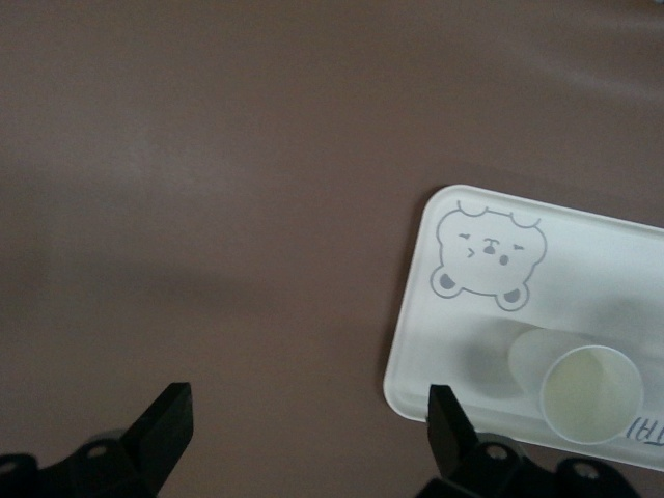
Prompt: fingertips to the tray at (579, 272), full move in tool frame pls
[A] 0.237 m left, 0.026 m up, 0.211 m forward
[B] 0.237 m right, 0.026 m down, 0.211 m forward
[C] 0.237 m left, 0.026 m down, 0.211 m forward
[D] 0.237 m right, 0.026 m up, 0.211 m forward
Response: [D] 0.237 m right, 0.026 m up, 0.211 m forward

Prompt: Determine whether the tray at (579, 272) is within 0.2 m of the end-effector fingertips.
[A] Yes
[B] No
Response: [B] No

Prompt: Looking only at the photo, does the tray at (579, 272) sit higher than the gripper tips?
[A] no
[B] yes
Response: [B] yes

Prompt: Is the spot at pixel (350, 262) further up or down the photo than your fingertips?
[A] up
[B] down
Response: [A] up

